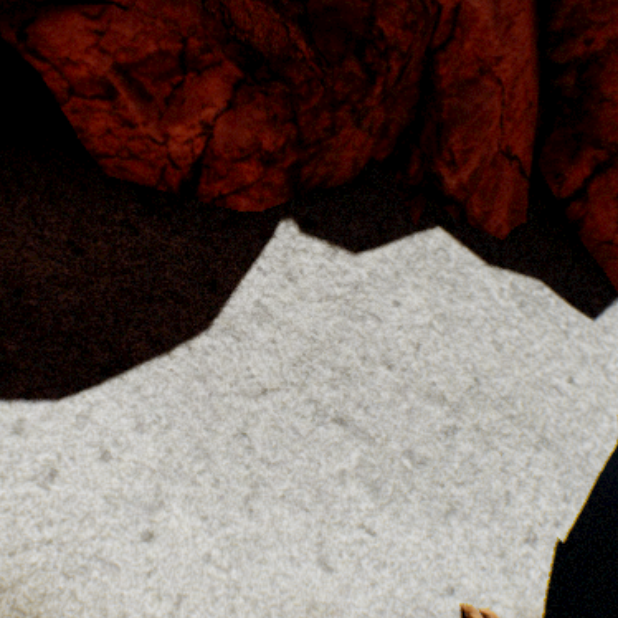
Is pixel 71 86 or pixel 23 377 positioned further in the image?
pixel 71 86

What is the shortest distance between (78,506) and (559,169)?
13987mm

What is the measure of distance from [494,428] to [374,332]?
10.3ft

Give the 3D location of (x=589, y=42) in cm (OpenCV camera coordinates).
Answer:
(692, -678, 1443)

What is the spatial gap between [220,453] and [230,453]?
16 cm

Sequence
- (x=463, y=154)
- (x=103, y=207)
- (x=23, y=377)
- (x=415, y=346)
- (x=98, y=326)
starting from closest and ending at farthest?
(x=23, y=377) < (x=98, y=326) < (x=103, y=207) < (x=415, y=346) < (x=463, y=154)

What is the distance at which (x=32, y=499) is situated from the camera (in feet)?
20.7

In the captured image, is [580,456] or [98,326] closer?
[98,326]

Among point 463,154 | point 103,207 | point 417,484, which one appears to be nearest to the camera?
point 103,207

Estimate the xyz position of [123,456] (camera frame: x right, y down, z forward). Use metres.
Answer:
(-2.60, 2.05, 7.10)

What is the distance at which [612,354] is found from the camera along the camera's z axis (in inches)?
558

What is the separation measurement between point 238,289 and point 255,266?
557mm

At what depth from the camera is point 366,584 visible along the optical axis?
8068 mm

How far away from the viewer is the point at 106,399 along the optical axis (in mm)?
7389

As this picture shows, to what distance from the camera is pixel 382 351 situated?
9.92 metres

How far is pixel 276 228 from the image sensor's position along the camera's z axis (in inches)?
379

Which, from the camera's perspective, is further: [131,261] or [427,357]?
[427,357]

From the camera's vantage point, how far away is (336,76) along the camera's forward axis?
9.58 meters

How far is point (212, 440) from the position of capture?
25.7ft

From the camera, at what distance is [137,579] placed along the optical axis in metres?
6.46

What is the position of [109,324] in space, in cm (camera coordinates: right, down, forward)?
(-311, 24, 784)

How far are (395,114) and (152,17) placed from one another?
208 inches

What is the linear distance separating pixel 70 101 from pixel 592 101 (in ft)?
42.8
